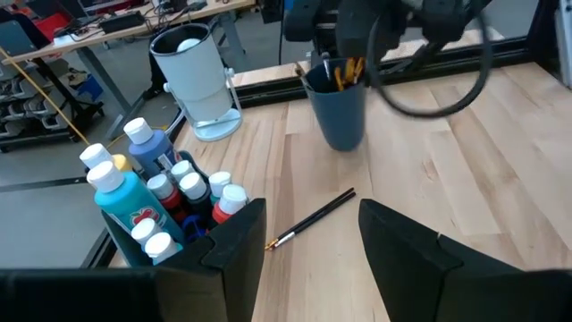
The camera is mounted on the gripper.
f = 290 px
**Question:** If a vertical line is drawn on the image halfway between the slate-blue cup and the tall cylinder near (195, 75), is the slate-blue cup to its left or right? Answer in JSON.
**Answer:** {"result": "right"}

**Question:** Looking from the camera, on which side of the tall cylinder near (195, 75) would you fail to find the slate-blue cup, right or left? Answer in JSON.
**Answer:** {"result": "left"}

